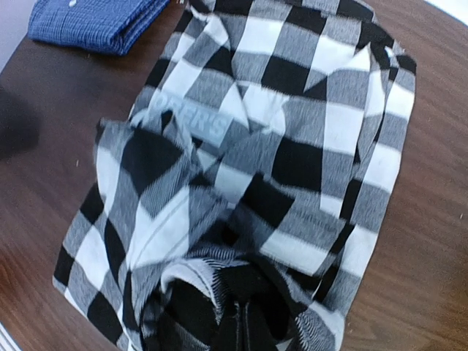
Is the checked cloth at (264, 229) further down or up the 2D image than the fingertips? Up
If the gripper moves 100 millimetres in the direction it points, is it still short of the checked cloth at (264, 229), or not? No
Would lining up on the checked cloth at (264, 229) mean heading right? Yes
